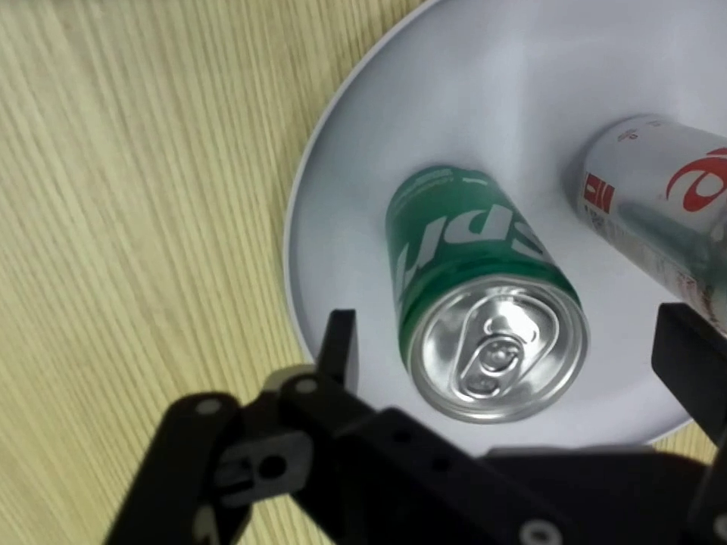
Input: Determine the additional camera distance of the silver Diet Coke can seen at (707, 181) over point (674, 311). [meters] Reply in plain English.
Output: Relative to the camera, the silver Diet Coke can seen at (707, 181) is deeper than point (674, 311) by 0.022 metres.
Input: Am I right that point (388, 319) is closer to the camera than the green Sprite can seen at (469, 235), or not? Return a boolean.
Output: False
Input: Camera distance of point (518, 372) in meters? Reply in plain English.
Output: The camera's distance to point (518, 372) comes out to 0.162 metres.
Input: I need the actual distance from the silver Diet Coke can seen at (707, 181) to the green Sprite can seen at (469, 235), not the on-screen one. [meters] Reply in plain English.
Output: The distance of the silver Diet Coke can seen at (707, 181) from the green Sprite can seen at (469, 235) is about 0.077 metres.
Input: Quick one: depth of point (455, 280) in meters? Reply in plain English.
Output: The camera sees point (455, 280) at a depth of 0.154 metres.
Input: Please determine whether point (191, 488) is closer to the camera than point (632, 116). Return a boolean.
Output: True
Input: Can you tell how far point (100, 170) is from the camera in meters? Reply in plain English.
Output: The camera is separated from point (100, 170) by 0.238 metres.
